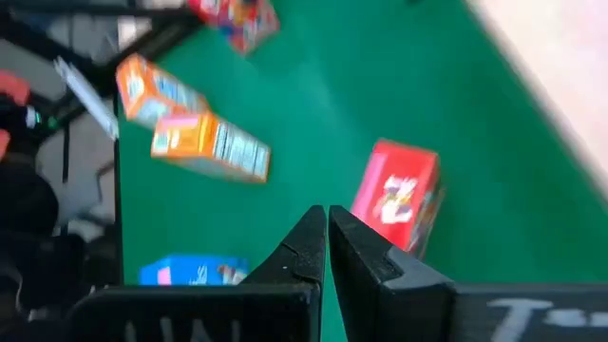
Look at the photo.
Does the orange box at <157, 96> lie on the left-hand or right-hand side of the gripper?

left

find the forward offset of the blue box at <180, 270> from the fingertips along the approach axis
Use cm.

13.5 cm

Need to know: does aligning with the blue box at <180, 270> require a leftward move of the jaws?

yes

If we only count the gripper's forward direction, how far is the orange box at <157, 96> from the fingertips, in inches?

11.2 in

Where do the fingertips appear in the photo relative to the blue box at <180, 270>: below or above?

above

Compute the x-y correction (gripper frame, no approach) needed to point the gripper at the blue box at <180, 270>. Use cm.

12.2 cm to the left, then 12.9 cm down

